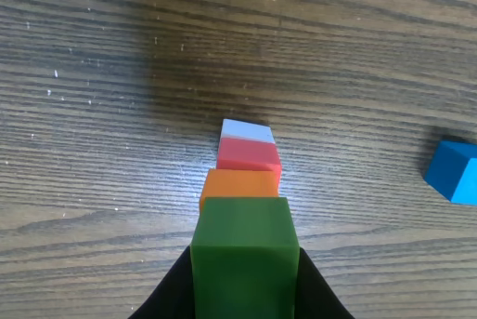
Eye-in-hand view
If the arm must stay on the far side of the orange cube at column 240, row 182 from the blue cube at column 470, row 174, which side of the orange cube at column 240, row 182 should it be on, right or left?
left
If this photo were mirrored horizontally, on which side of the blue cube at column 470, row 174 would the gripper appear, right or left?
right
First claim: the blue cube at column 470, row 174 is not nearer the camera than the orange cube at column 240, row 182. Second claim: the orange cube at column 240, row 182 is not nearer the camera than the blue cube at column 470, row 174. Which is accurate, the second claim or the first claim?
the first claim
